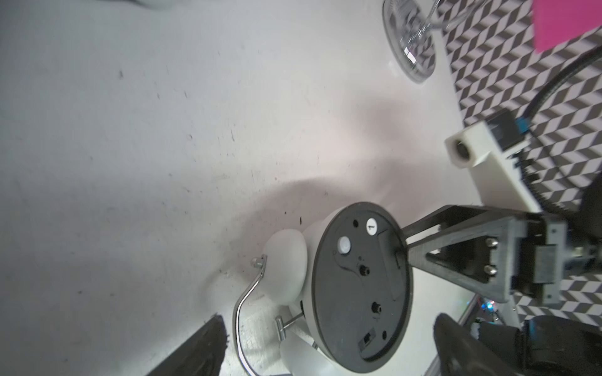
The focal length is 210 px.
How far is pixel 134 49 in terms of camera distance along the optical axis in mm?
141

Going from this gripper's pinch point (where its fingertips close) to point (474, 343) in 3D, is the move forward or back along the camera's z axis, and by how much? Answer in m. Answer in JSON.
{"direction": "back", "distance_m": 0.023}

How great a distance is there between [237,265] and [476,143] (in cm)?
20.3

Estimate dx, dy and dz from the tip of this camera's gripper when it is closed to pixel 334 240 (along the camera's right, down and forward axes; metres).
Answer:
(0.016, -0.021, 0.053)

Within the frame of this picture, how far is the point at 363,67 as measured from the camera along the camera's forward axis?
314mm

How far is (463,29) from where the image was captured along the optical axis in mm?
538

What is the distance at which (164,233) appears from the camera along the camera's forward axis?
0.440 feet

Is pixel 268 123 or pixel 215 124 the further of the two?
pixel 268 123

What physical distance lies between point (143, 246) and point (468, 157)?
0.24 m

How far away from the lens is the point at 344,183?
24.6 cm

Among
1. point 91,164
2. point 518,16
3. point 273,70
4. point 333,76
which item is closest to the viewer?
point 91,164

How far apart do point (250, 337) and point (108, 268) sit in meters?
0.10

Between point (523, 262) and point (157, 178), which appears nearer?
point (157, 178)

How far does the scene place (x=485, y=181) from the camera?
0.584ft

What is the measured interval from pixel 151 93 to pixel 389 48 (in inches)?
15.07

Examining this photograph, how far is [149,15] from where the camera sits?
15.0 centimetres

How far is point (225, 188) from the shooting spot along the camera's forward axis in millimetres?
162

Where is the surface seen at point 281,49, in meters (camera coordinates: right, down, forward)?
(-0.032, -0.143, 0.221)

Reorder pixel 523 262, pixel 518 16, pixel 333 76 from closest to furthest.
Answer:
pixel 523 262
pixel 333 76
pixel 518 16

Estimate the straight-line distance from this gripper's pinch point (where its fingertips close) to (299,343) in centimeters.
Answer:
7.4

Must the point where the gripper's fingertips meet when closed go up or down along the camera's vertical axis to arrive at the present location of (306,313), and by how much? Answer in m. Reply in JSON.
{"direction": "down", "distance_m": 0.020}

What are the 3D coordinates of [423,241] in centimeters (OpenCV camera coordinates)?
(9.6, 3.7, 18.0)

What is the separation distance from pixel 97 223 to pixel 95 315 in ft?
0.15

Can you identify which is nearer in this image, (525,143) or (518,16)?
(525,143)

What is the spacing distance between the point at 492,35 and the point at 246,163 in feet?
2.19

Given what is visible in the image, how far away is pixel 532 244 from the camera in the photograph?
0.513 feet

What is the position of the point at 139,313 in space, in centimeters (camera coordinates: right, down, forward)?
(-9.9, 6.3, 12.1)
